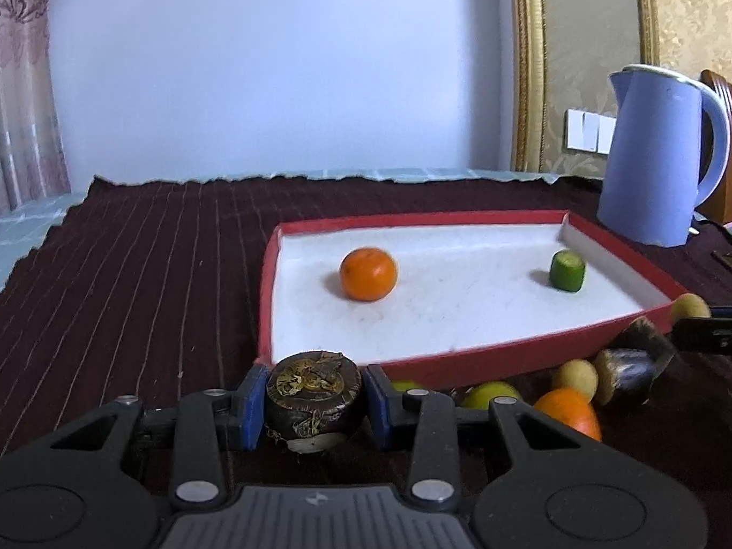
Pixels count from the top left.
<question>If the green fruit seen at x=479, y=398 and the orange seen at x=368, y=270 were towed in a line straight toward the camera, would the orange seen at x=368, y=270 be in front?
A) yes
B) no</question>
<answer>B)</answer>
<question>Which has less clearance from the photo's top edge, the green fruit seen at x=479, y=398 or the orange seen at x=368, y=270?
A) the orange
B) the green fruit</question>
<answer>A)</answer>
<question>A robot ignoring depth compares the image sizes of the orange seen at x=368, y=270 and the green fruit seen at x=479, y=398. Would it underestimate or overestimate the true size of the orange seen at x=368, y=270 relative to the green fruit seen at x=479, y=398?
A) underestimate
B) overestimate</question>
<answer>A)</answer>
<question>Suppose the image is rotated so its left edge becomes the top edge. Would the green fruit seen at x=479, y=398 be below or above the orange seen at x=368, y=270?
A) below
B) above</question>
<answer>A)</answer>
